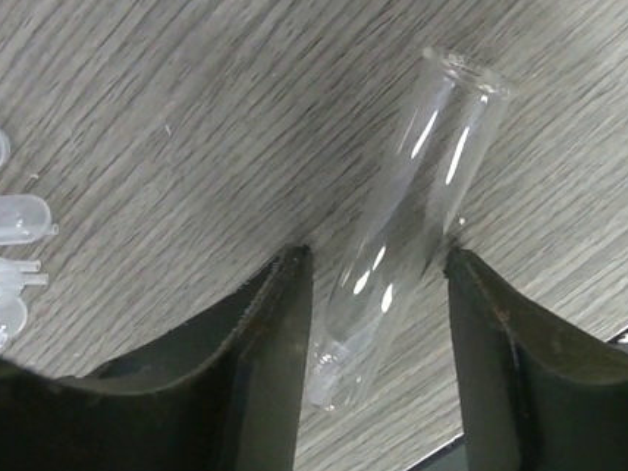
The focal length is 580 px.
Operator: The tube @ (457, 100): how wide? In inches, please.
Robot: To grasp the tube @ (457, 100), the gripper must open about 0.9 inches.
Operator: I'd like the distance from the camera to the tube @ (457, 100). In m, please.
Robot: The estimated depth of the tube @ (457, 100) from the camera is 0.133 metres.
